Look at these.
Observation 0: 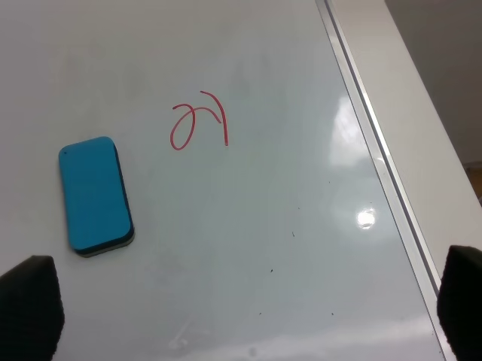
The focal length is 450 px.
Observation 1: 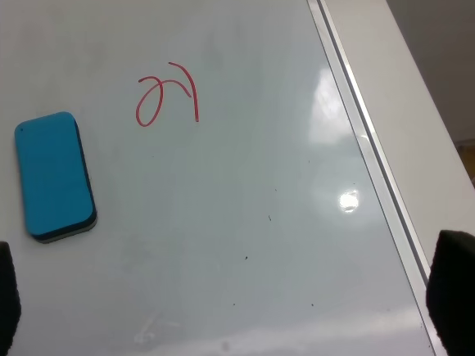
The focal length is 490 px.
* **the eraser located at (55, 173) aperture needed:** 5.2 cm
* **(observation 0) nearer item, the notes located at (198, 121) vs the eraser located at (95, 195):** the eraser
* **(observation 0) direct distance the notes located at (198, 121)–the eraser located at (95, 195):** 12.7 cm
